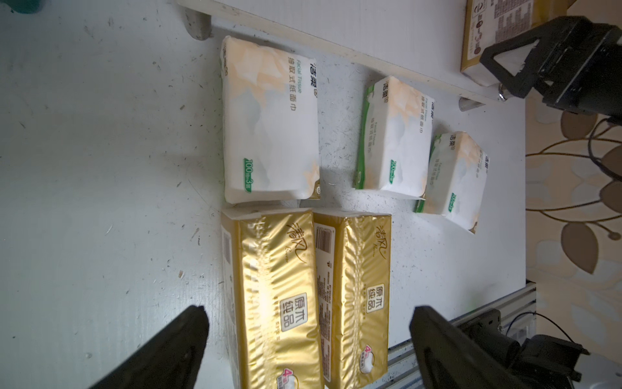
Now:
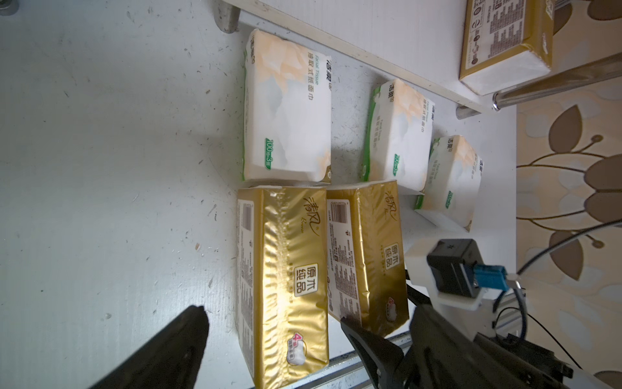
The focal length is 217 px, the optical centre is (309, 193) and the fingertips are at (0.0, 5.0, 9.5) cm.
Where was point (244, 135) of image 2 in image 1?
[224, 153]
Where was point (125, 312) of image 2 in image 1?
[107, 350]
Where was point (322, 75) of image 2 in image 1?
[305, 81]
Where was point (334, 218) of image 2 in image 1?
[319, 245]
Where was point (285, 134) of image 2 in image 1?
[265, 151]
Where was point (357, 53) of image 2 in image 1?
[344, 52]
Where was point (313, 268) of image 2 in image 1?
[301, 298]
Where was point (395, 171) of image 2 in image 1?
[391, 179]
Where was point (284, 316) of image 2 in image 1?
[271, 353]
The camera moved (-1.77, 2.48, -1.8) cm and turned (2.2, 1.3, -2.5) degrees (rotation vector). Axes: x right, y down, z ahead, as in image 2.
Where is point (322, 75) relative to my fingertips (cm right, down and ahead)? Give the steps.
Match in image 1: (305, 81)
Lens distortion: small
Corrected for the turn = (305, 81) rotated by (-2.2, -1.3, 2.5) degrees = (305, 91)
Shift in x = 305 - 322 = -17 px
Pixels from centre = 305 - 309 = -4 px
Depth = (focal length * move right - pixels from centre * move ahead) / shift = (217 * (-1.77) - (-4) * (-1.8)) / (-17) = (-384.09 - 7.2) / (-17) = -391.29 / (-17) = 23.0 cm
Right of the camera: about 1.3 cm
Down from the camera: about -11.7 cm
From the fingertips = (right, down, depth) - fingertips = (1.3, -11.7, 23.0) - (0.0, 5.0, 9.5) = (1.3, -16.7, 13.5) cm
If I closed now, would that point be between the fingertips? no
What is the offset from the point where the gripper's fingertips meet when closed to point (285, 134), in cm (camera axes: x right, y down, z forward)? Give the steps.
Match in image 1: (265, 151)
Lens distortion: small
Corrected for the turn = (265, 151) rotated by (-2.2, -1.3, 2.5) degrees = (262, 157)
Shift in x = 262 - 285 = -23 px
Pixels from centre = 262 - 309 = -47 px
Depth = (focal length * move right - pixels from centre * move ahead) / shift = (217 * (-1.77) - (-47) * (-1.8)) / (-23) = (-384.09 - 84.6) / (-23) = -468.69 / (-23) = 20.4 cm
Right of the camera: about -2.3 cm
Down from the camera: about -5.2 cm
From the fingertips = (right, down, depth) - fingertips = (-2.3, -5.2, 20.4) - (0.0, 5.0, 9.5) = (-2.3, -10.2, 10.9) cm
If I closed now, would that point be between the fingertips? no
